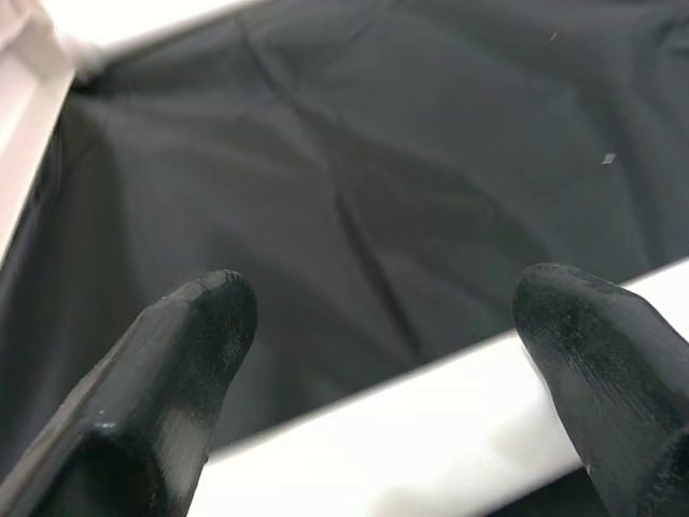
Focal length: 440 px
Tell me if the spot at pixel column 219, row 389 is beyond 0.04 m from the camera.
Yes

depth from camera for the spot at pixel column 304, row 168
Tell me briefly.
Its depth is about 0.224 m.

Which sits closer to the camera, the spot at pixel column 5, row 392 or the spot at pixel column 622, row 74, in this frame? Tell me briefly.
The spot at pixel column 5, row 392 is nearer the lens.

